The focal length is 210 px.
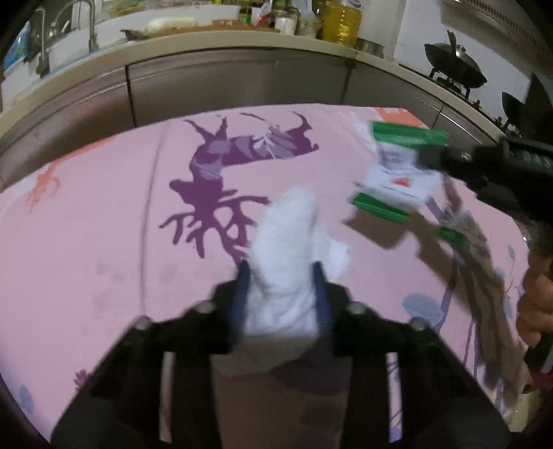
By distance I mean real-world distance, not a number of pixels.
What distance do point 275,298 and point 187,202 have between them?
106 millimetres

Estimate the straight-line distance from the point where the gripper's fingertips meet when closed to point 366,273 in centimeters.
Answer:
6.3

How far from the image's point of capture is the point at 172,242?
0.444 ft

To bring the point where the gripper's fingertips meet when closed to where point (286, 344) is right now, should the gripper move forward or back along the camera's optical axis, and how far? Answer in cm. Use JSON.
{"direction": "back", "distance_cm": 3.8}

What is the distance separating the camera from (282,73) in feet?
1.674

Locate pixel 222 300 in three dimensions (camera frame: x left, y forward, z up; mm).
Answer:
(25, 85, -35)

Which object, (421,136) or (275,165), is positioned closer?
(421,136)

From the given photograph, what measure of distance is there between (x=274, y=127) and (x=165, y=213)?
0.178 metres

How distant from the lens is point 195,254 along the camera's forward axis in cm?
13.3

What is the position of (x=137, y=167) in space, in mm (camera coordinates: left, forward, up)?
(147, 182, 54)

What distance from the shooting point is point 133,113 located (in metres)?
0.330

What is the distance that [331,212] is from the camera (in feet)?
0.567

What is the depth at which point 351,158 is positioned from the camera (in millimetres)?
233

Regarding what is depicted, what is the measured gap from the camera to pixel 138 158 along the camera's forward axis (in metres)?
0.192

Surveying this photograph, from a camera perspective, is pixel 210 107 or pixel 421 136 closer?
pixel 421 136

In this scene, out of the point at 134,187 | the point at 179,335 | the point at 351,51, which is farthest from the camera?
the point at 351,51

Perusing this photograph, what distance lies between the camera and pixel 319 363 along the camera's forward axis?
0.328 feet

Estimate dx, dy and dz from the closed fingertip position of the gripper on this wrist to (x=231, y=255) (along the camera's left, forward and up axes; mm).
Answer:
(31, 6, 11)

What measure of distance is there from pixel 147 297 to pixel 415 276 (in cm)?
19.6

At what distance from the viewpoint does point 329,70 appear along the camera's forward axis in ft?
1.985

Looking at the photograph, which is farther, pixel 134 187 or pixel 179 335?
pixel 134 187

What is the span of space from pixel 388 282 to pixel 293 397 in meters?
0.103

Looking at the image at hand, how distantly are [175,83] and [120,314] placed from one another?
450mm

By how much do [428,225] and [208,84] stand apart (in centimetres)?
50.2

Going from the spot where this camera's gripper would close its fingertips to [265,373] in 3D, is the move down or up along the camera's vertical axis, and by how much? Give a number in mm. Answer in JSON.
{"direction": "down", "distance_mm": 49}

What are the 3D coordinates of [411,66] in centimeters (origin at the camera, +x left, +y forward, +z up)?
(-74.5, 79.5, 86.2)

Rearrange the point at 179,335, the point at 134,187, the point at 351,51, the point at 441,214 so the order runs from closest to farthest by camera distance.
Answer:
the point at 179,335
the point at 134,187
the point at 441,214
the point at 351,51
